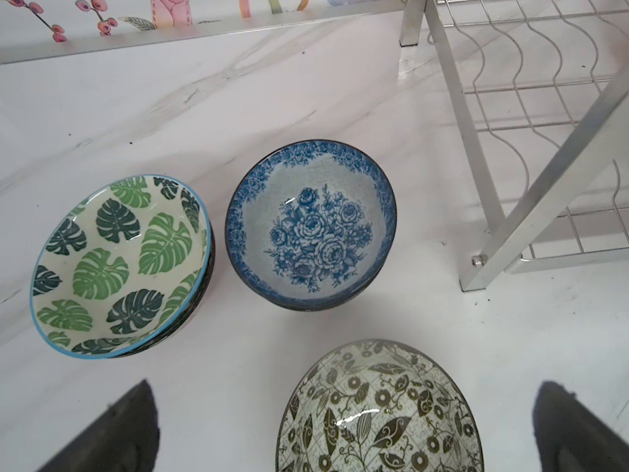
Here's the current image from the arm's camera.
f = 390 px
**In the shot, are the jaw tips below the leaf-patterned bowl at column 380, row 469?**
No.

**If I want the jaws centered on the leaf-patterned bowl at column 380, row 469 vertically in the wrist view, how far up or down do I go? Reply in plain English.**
Approximately 0.166 meters down.

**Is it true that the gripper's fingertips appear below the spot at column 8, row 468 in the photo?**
No.

